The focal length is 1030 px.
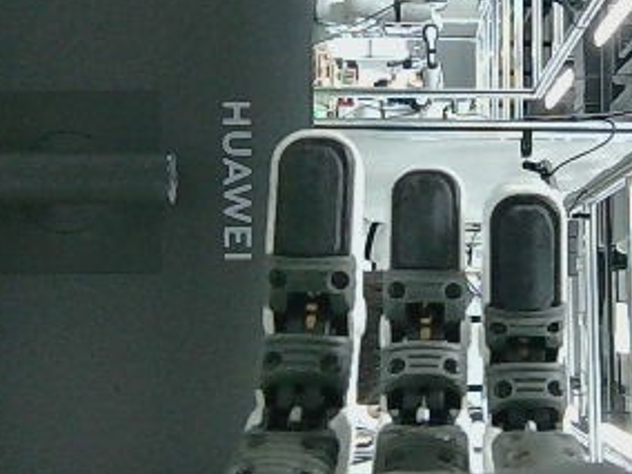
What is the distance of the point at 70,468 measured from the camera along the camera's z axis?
0.707m

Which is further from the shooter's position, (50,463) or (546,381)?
(50,463)

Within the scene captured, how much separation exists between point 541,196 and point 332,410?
0.068 metres

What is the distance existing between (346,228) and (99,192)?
45.4 centimetres

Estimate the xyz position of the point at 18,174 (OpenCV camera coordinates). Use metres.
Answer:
(-0.173, -0.037, 0.635)

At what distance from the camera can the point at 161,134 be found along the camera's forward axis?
0.701 m

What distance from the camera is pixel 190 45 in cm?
69.9

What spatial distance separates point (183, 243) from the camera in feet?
2.295

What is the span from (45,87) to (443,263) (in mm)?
533

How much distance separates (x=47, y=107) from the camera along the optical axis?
709 millimetres

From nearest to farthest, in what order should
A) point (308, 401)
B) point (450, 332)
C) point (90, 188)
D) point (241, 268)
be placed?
point (308, 401) < point (450, 332) < point (90, 188) < point (241, 268)

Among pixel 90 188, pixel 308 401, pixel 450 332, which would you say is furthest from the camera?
pixel 90 188

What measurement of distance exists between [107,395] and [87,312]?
56mm

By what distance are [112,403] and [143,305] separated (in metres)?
0.067

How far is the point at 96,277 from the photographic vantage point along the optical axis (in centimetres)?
70.6

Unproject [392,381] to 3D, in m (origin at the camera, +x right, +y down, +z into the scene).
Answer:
(0.017, 0.032, 0.226)

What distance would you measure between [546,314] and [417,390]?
0.032 metres

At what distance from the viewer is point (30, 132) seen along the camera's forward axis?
0.710 metres

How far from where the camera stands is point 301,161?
201mm

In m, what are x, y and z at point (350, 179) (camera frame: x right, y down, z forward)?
(0.007, -0.011, 0.206)

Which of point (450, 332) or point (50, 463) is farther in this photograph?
point (50, 463)

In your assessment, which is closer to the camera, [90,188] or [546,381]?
[546,381]

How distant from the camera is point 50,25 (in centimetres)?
71.0
